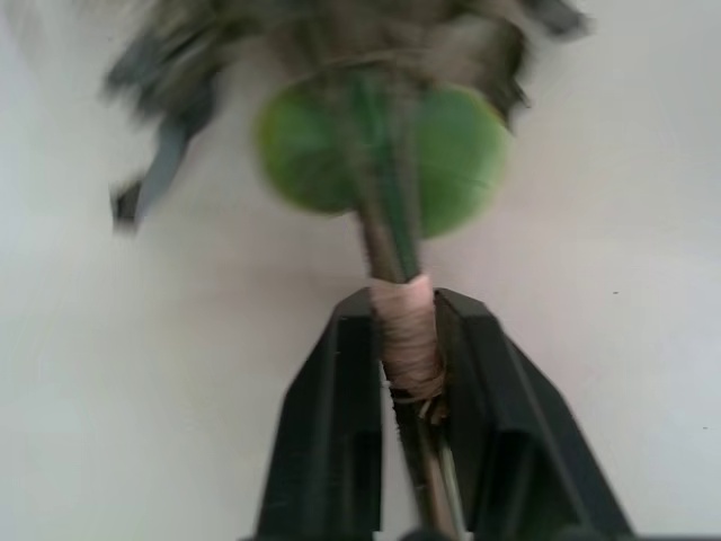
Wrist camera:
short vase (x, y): short vase not found
